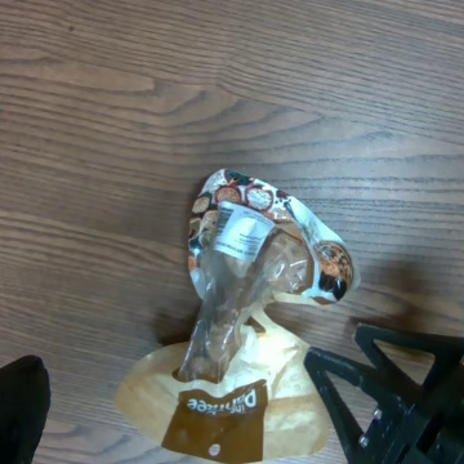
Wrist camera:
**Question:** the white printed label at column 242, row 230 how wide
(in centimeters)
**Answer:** 3.3 cm.

